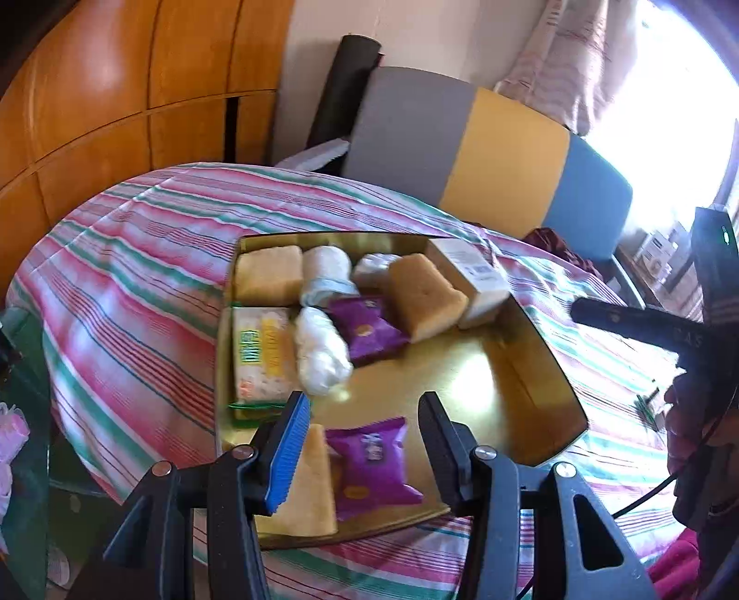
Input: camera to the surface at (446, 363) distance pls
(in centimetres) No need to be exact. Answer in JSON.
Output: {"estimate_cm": 26}
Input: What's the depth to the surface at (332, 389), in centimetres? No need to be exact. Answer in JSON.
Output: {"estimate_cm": 23}
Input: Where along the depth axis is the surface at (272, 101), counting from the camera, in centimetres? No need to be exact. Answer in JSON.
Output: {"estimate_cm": 97}
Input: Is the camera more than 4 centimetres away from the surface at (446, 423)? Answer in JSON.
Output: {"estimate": true}
